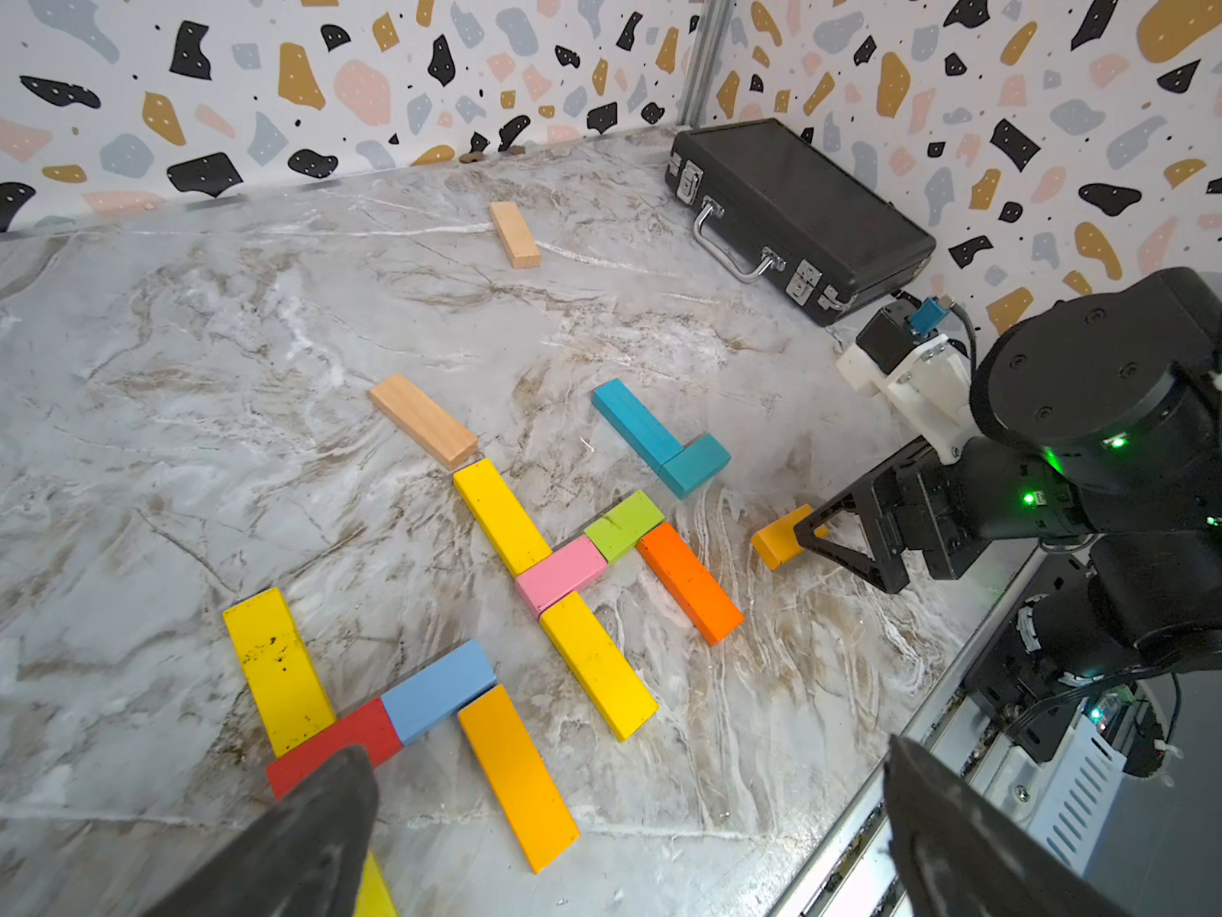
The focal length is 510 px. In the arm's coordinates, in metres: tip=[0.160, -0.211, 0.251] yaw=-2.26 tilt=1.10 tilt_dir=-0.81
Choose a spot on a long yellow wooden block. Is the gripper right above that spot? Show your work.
Long yellow wooden block: pixel (292, 701)
Where the gripper would land: (529, 834)
Error right in the picture ≈ -0.135 m
Error up in the picture ≈ 0.057 m
Picture right, in the arm's axes = (cos(yaw), sin(yaw)) = (cos(-2.26), sin(-2.26)) = (-0.636, -0.772)
Picture up, in the arm's axes = (-sin(yaw), cos(yaw)) = (0.772, -0.636)
Move = error right × picture right + error up × picture up = -0.135 × (-0.636, -0.772) + 0.057 × (0.772, -0.636) = (0.130, 0.068) m
Goal = tip + move = (0.160, -0.211) + (0.130, 0.068) = (0.290, -0.143) m
Length of the move = √(0.130² + 0.068²) = 0.147 m
Lined up (within 0.02 m)? 0.147 ≥ 0.02, so no
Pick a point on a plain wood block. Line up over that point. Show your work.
Plain wood block: pixel (399, 399)
Where the gripper would land: (529, 834)
Error right in the picture ≈ -0.129 m
Error up in the picture ≈ 0.267 m
Picture right, in the arm's axes = (cos(yaw), sin(yaw)) = (cos(-2.26), sin(-2.26)) = (-0.636, -0.772)
Picture up, in the arm's axes = (-sin(yaw), cos(yaw)) = (0.772, -0.636)
Move = error right × picture right + error up × picture up = -0.129 × (-0.636, -0.772) + 0.267 × (0.772, -0.636) = (0.288, -0.070) m
Goal = tip + move = (0.160, -0.211) + (0.288, -0.070) = (0.448, -0.281) m
Length of the move = √(0.288² + (-0.070)²) = 0.296 m
Lined up already (within 0.02 m)? 0.296 ≥ 0.02, so no
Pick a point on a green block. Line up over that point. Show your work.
Green block: pixel (618, 529)
Where the gripper would land: (529, 834)
Error right in the picture ≈ 0.046 m
Error up in the picture ≈ 0.180 m
Picture right, in the arm's axes = (cos(yaw), sin(yaw)) = (cos(-2.26), sin(-2.26)) = (-0.636, -0.772)
Picture up, in the arm's axes = (-sin(yaw), cos(yaw)) = (0.772, -0.636)
Move = error right × picture right + error up × picture up = 0.046 × (-0.636, -0.772) + 0.180 × (0.772, -0.636) = (0.110, -0.150) m
Goal = tip + move = (0.160, -0.211) + (0.110, -0.150) = (0.270, -0.361) m
Length of the move = √(0.110² + (-0.150)²) = 0.186 m
Lined up already (within 0.02 m)? 0.186 ≥ 0.02, so no
